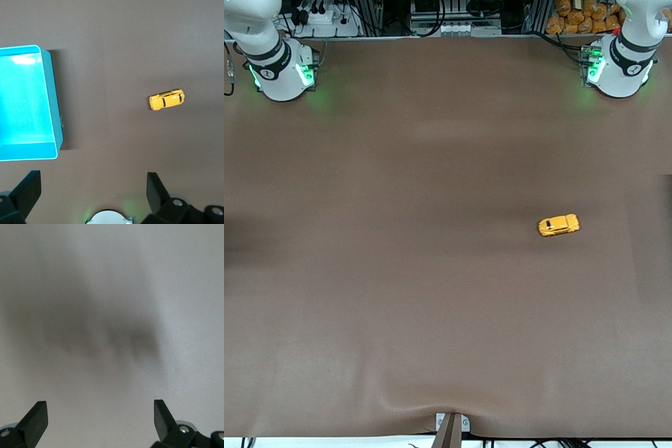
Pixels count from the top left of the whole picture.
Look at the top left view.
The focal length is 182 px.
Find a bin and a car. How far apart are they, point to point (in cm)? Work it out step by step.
Bin: at (52, 103), depth ~ 54.0 cm
Car: at (167, 98), depth ~ 54.0 cm
Difference across the image ~ 34.3 cm
Depth difference = 54.0 - 54.0 = 0.0 cm
Distance = sqrt(difference across the image**2 + depth difference**2) = sqrt(34.3**2 + 0.0**2) = 34.3 cm
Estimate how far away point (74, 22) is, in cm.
52.5
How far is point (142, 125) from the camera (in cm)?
60.3
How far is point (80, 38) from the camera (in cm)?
53.7
